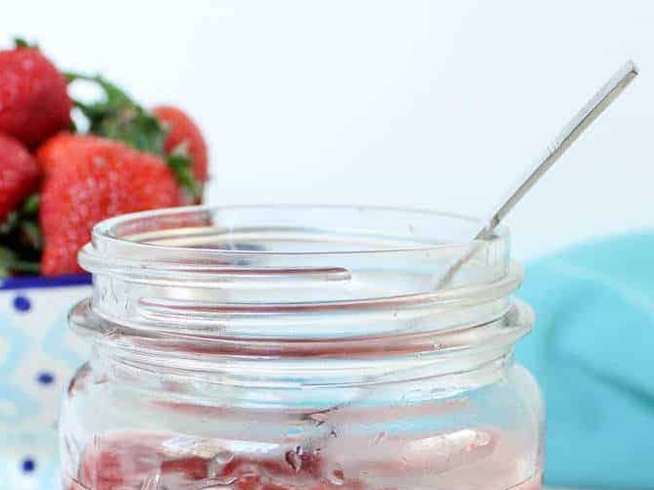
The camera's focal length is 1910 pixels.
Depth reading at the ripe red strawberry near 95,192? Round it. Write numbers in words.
Twenty inches.
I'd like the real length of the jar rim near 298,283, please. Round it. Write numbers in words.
Three inches.
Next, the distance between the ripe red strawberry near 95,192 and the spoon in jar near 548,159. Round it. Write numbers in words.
Seven inches.
